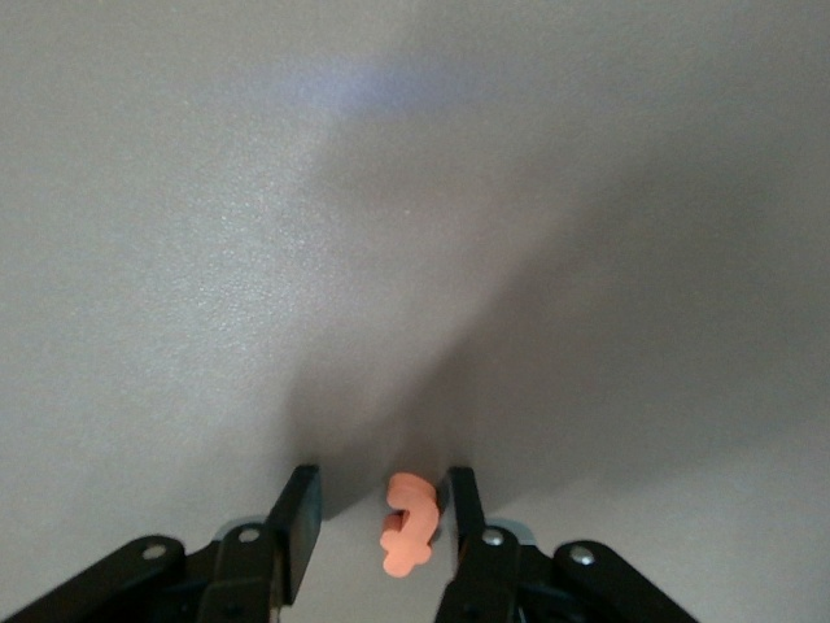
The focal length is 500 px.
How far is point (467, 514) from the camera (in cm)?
12.8
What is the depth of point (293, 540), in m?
0.128
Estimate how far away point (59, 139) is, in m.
0.139
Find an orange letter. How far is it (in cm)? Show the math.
Pixel: (407, 525)
Edge pixels: (404, 576), (417, 476)
Size in pixels = √((417 - 404)² + (576 - 476)²) = 101 px
Actual size ≈ 3.2 cm
Depth = focal length · actual size / size in pixels = 500 · 3.2 / 101 = 15.8 cm
